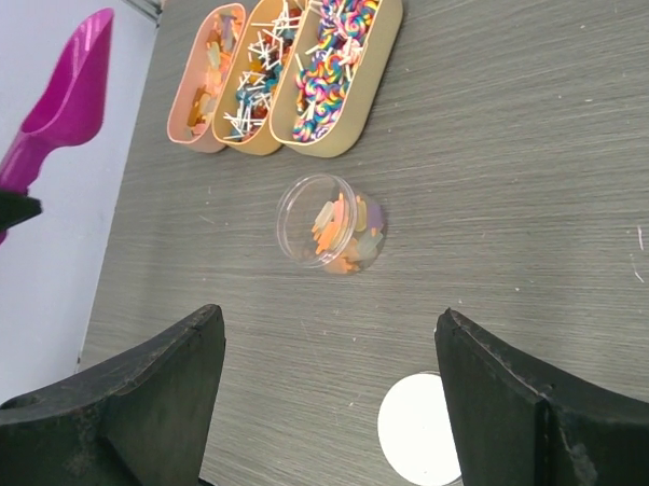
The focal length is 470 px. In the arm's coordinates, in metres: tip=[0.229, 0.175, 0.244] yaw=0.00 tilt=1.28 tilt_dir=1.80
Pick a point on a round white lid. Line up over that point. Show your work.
Round white lid: pixel (415, 428)
Going straight down, the gripper lands at: (533, 374)
Error right in the image ~ -0.089 m
Error up in the image ~ -0.035 m
Image right, in the arm's axes = (cos(yaw), sin(yaw)) = (cos(0.00), sin(0.00)) = (1.000, 0.000)
Image up, in the arm's axes = (-sin(yaw), cos(yaw)) = (0.000, 1.000)
Move = error right * image right + error up * image up = -0.089 * (1.000, 0.000) + (-0.035) * (0.000, 1.000) = (-0.089, -0.035) m
Target = tip + move = (0.229, 0.175) + (-0.089, -0.035) = (0.140, 0.140) m
Distance to move = sqrt((-0.089)**2 + (-0.035)**2) = 0.096 m
Lined up to begin with (within 0.02 m)? 0.096 >= 0.02, so no
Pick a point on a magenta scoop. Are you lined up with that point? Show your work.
Magenta scoop: pixel (63, 123)
Going straight down, the gripper lands at: (533, 374)
Error right in the image ~ -0.264 m
Error up in the image ~ 0.190 m
Image right, in the arm's axes = (cos(yaw), sin(yaw)) = (cos(0.00), sin(0.00)) = (1.000, 0.000)
Image up, in the arm's axes = (-sin(yaw), cos(yaw)) = (0.000, 1.000)
Move = error right * image right + error up * image up = -0.264 * (1.000, 0.000) + 0.190 * (0.000, 1.000) = (-0.264, 0.190) m
Target = tip + move = (0.229, 0.175) + (-0.264, 0.190) = (-0.035, 0.365) m
Distance to move = sqrt((-0.264)**2 + 0.190**2) = 0.325 m
Lined up (within 0.02 m)? 0.325 >= 0.02, so no
